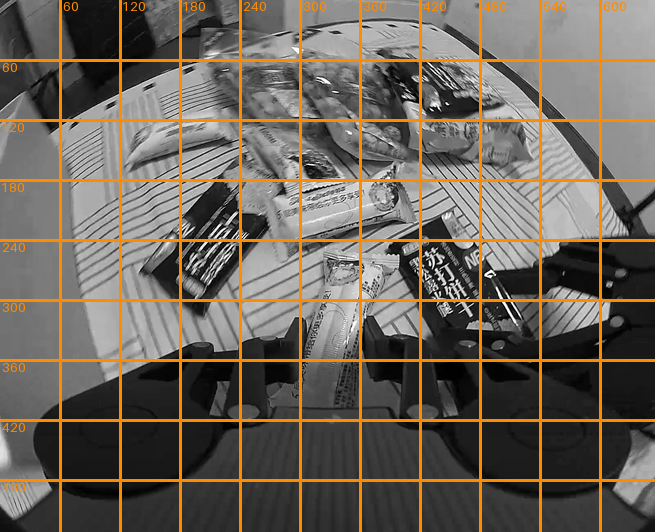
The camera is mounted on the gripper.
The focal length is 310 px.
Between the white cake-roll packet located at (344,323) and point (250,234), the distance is 9.5 centimetres.
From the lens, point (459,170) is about 26.4 centimetres away.
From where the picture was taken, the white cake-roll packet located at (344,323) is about 14.1 centimetres away.
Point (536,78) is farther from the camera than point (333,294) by 92.2 centimetres.
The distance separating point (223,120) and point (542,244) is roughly 30.8 centimetres.
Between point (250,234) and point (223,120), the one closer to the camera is point (250,234).
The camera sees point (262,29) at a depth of 112.0 centimetres.
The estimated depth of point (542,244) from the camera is 23.2 centimetres.
